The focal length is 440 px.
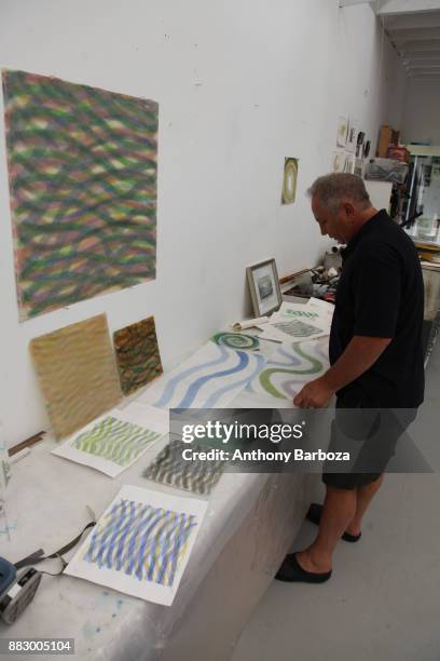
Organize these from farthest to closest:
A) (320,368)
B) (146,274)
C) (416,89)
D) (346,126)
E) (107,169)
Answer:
(416,89) > (346,126) > (320,368) > (146,274) > (107,169)

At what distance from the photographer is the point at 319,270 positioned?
3205 mm

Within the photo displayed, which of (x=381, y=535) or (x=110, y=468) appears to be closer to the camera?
(x=110, y=468)

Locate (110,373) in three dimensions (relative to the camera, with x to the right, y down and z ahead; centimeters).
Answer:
(-35, 14, 142)

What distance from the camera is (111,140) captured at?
1237 mm

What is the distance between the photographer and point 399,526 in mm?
1919

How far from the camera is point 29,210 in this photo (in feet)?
3.47

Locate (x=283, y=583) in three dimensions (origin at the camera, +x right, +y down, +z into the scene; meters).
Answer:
(0.23, 0.94, 1.62)

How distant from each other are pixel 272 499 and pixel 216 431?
11.6 inches

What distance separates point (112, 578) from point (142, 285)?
3.01 ft

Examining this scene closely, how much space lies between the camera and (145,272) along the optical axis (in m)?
1.50

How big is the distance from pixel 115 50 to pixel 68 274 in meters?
0.62

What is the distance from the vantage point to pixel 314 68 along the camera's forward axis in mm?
2465

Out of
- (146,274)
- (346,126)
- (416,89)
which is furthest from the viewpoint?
(416,89)

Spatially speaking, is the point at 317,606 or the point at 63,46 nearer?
the point at 63,46

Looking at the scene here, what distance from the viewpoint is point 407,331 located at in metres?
1.33

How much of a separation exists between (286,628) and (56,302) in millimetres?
1283

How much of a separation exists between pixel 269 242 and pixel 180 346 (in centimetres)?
96

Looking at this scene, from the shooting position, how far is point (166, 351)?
5.66 feet

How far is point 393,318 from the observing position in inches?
49.0

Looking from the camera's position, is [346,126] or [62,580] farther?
[346,126]

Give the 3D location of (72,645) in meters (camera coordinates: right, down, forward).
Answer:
(-0.24, 0.52, 0.73)

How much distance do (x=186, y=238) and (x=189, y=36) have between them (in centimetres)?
66
